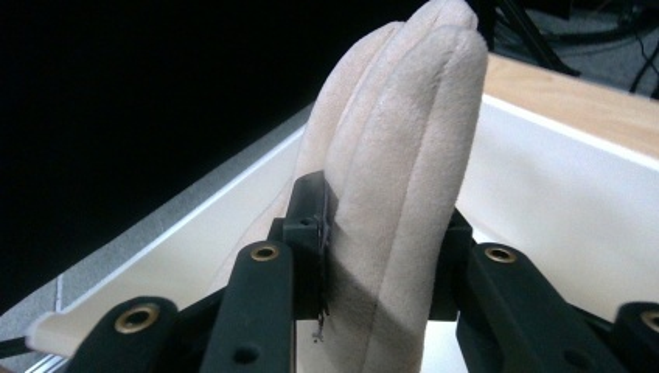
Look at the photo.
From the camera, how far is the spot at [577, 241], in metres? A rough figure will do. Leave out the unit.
0.20

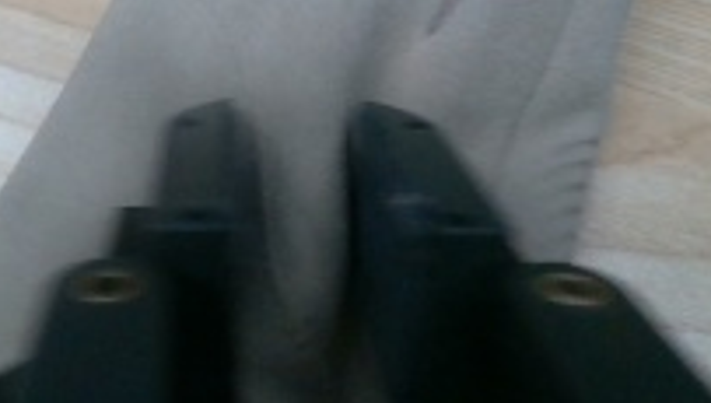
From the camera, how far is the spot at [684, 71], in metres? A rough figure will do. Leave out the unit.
0.14

